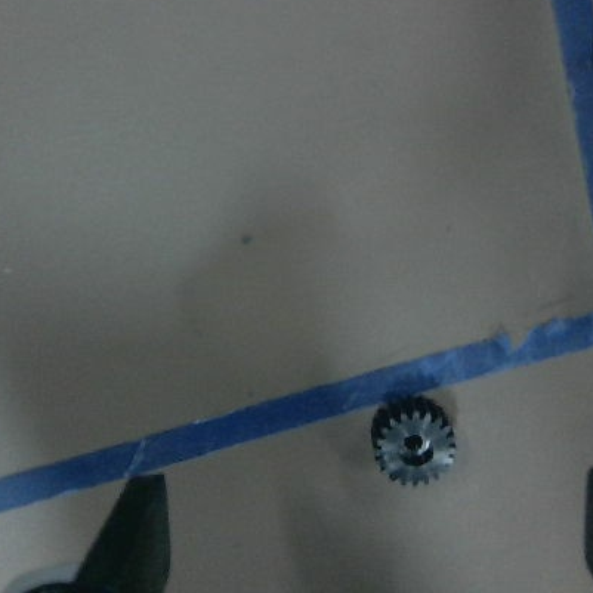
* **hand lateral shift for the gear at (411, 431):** Right 1.2 centimeters
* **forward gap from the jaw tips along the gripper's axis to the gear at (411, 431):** 2.1 centimeters
